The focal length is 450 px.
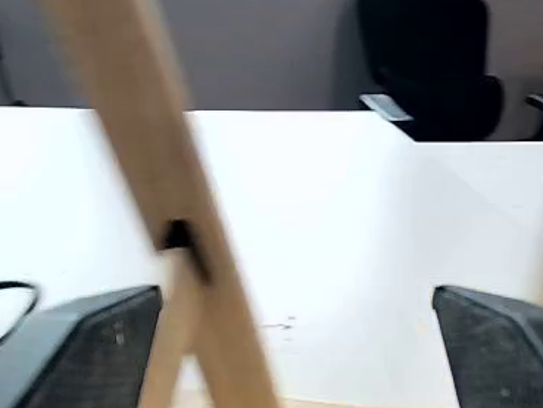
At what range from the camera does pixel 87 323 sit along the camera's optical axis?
0.07 m

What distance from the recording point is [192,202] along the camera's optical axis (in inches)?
6.23

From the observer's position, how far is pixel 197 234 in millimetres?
162

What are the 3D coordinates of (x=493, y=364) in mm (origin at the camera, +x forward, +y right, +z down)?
(70, 37, 26)

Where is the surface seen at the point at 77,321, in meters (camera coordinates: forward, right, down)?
(0.069, -0.030, 0.018)

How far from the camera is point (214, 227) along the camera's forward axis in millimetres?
161

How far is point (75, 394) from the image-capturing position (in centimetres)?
6.4

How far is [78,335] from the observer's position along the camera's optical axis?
0.218 ft

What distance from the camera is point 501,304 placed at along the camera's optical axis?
75 millimetres

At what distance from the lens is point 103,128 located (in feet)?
0.50

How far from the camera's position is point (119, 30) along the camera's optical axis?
0.460ft
